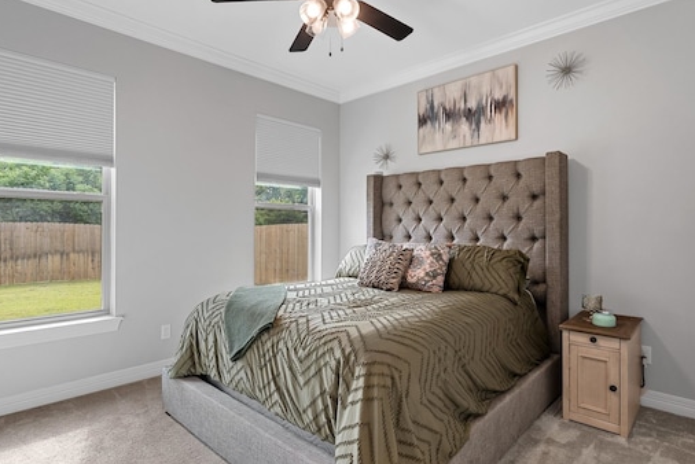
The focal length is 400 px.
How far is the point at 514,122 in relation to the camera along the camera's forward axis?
124 inches

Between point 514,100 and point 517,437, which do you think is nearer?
point 517,437

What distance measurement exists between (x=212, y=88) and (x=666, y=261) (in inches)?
138

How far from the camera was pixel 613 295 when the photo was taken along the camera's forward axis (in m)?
2.73

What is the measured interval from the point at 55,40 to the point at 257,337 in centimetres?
241

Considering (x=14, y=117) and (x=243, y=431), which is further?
(x=14, y=117)

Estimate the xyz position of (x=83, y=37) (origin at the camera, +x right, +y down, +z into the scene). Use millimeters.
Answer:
(-1808, -1326, 2682)

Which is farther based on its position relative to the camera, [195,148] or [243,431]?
[195,148]

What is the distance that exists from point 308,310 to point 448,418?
78cm

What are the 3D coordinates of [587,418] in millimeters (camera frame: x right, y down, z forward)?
(1352, 1053, 2319)

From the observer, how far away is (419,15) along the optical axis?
2823mm

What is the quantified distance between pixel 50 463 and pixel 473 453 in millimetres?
1994

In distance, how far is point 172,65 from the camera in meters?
3.12

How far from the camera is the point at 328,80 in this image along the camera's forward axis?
4.01m

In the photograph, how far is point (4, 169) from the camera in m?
2.46

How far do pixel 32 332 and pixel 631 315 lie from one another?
12.6 feet

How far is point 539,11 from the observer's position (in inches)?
110

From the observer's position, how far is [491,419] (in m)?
1.87

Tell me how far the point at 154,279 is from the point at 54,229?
736mm

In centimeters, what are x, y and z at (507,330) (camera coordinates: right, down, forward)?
(90, 55, 230)

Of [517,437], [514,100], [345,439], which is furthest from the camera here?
[514,100]

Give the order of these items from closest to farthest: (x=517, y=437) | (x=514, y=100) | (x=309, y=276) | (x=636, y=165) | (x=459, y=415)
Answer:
1. (x=459, y=415)
2. (x=517, y=437)
3. (x=636, y=165)
4. (x=514, y=100)
5. (x=309, y=276)

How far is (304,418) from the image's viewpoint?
158 cm
